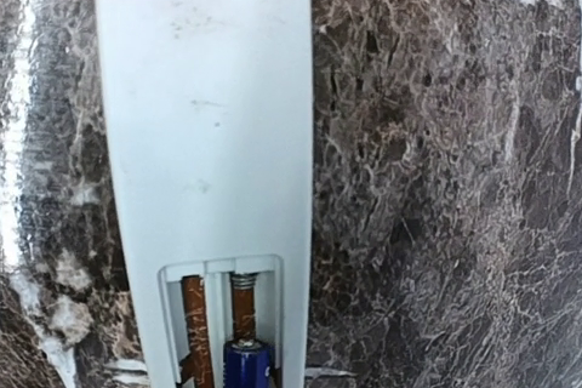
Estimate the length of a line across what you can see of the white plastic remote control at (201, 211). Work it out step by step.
Physical size ≈ 3.4 cm
Opposite edges: (118, 215), (312, 206)
Size in the image = sqrt((312 - 118)^2 + (215 - 206)^2) = 194 px
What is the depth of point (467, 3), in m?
0.080
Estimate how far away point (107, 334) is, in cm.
10.3
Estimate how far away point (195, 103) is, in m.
0.063
